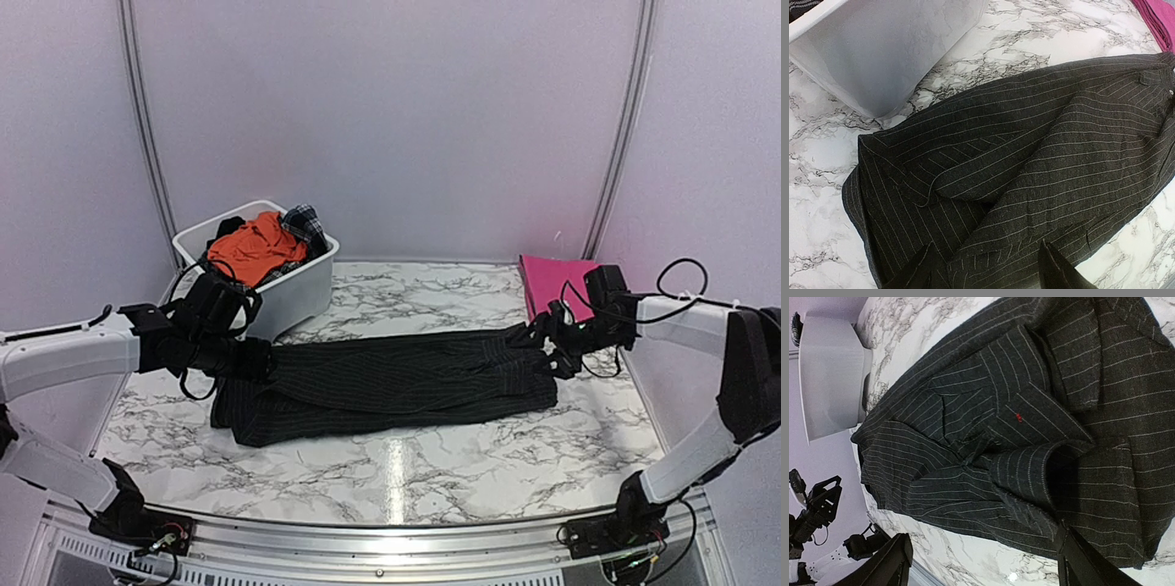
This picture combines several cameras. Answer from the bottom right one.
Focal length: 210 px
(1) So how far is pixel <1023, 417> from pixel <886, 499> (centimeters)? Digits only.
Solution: 39.9
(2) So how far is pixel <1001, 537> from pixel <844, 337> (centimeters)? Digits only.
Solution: 52.0
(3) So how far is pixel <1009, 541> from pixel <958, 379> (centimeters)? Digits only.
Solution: 16.3
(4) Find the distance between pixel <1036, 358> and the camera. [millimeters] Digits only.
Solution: 131
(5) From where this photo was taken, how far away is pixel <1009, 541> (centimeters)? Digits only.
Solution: 18.2
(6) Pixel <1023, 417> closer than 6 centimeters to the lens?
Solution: No.
